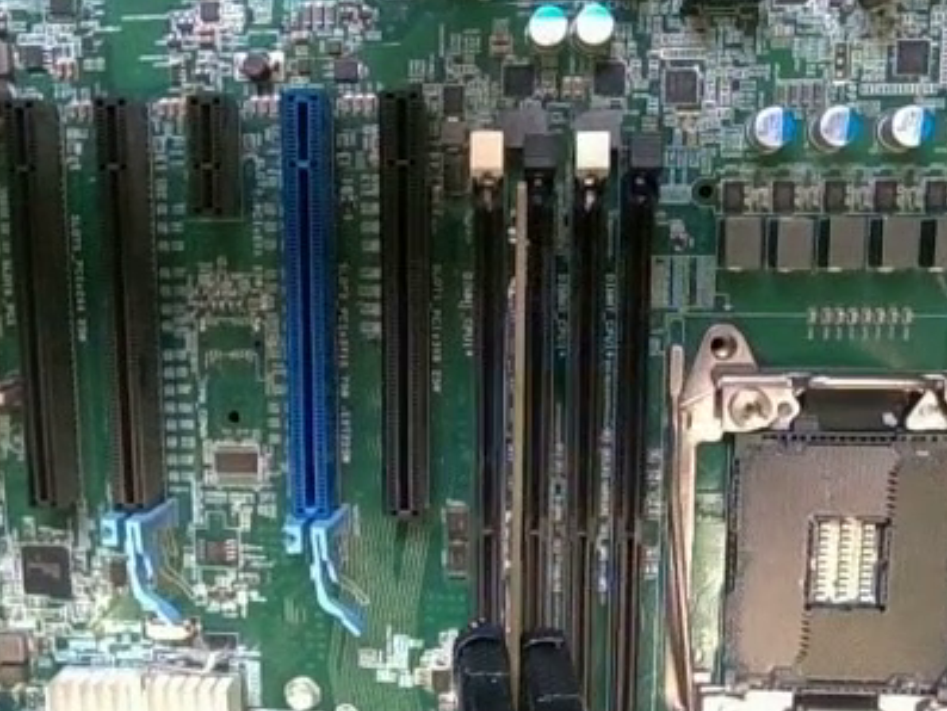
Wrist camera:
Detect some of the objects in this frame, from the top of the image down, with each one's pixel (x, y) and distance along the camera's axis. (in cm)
black memory slot: [122, 132], 19.7 cm
black expansion slot: [213, 139], 19.6 cm
black memory slot: [542, 153], 17.9 cm
black expansion slot: [36, 189], 20.2 cm
black memory slot: [404, 194], 19.8 cm
black memory slot: [490, 239], 19.8 cm
black memory slot: [587, 258], 19.6 cm

